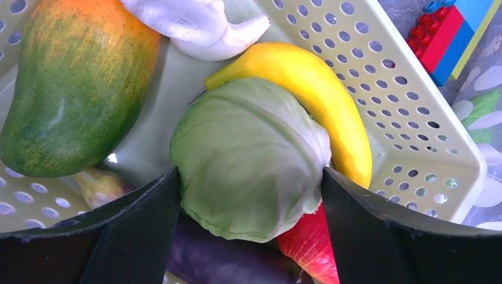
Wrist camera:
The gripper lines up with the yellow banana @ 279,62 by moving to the right.
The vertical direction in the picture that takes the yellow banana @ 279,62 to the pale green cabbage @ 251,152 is down.
